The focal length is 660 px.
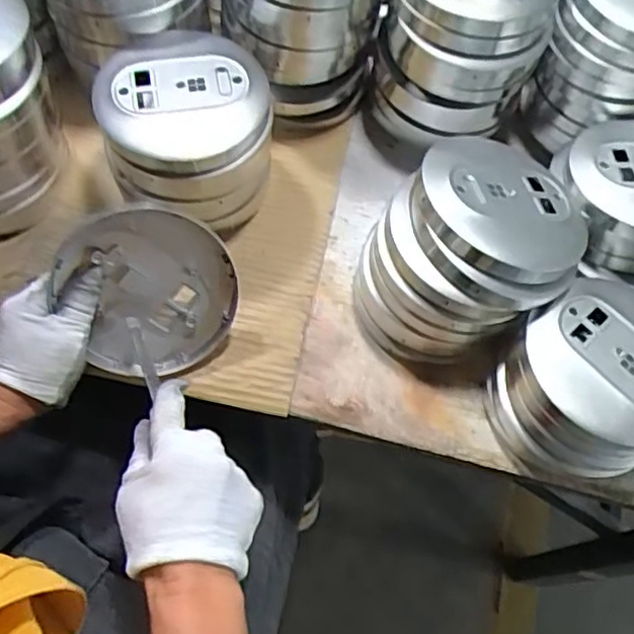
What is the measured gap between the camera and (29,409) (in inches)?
18.82

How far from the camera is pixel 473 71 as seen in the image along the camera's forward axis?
0.539 m

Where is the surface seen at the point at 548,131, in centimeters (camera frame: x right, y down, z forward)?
(23.0, -18.5, 65.8)

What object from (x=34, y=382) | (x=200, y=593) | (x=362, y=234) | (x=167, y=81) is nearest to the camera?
(x=200, y=593)

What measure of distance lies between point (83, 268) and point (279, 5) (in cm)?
25.8

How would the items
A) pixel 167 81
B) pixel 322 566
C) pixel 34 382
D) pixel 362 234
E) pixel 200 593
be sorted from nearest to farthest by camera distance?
pixel 200 593, pixel 34 382, pixel 167 81, pixel 362 234, pixel 322 566

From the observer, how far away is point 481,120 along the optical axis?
0.600 m

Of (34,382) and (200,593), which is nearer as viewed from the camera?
(200,593)

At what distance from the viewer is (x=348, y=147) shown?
0.633 meters

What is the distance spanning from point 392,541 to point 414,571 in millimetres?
64

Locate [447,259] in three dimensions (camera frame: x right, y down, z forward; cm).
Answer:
(9.6, -4.2, 48.9)

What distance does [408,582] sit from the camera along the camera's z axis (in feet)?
3.768

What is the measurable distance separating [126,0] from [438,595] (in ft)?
3.355

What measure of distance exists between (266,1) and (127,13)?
0.372 ft

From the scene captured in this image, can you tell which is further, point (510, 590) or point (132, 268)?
point (510, 590)

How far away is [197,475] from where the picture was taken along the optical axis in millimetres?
403

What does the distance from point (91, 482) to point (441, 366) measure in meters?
0.318

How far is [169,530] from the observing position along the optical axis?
389 millimetres

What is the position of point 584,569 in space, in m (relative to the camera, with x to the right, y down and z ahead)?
(0.367, 0.346, 0.908)

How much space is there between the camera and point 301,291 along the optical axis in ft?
1.892

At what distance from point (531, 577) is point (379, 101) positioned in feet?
2.637

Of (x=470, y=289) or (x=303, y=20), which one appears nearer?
(x=470, y=289)

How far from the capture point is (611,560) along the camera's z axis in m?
0.847
